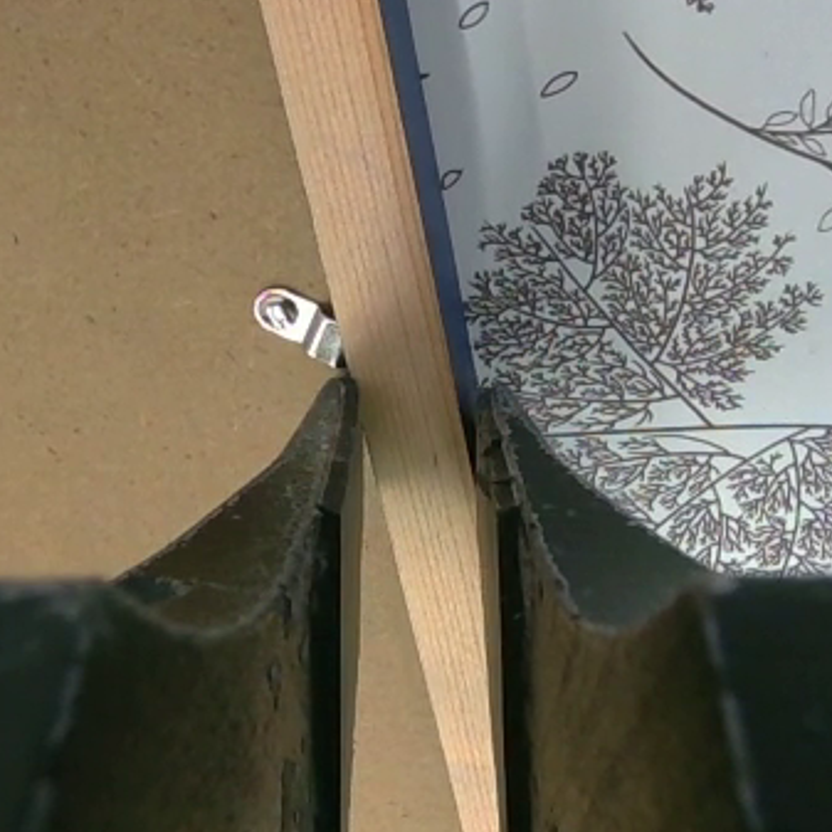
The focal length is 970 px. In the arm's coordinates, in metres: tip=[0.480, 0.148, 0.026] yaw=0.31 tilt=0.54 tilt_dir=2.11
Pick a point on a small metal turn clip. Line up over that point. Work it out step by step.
Small metal turn clip: at (282, 312)
Going straight down, the gripper lands at: (421, 406)
Error right in the picture ≈ -0.024 m
Error up in the picture ≈ 0.012 m
Picture right, in the arm's axes = (cos(yaw), sin(yaw)) = (cos(0.31), sin(0.31)) = (0.952, 0.305)
Picture up, in the arm's axes = (-sin(yaw), cos(yaw)) = (-0.305, 0.952)
Move = error right × picture right + error up × picture up = -0.024 × (0.952, 0.305) + 0.012 × (-0.305, 0.952) = (-0.027, 0.004) m
Target = tip + move = (0.480, 0.148) + (-0.027, 0.004) = (0.453, 0.152) m
Distance to move = √((-0.027)² + 0.004²) = 0.027 m
Lined up before the move (within 0.02 m)? 0.027 ≥ 0.02, so no
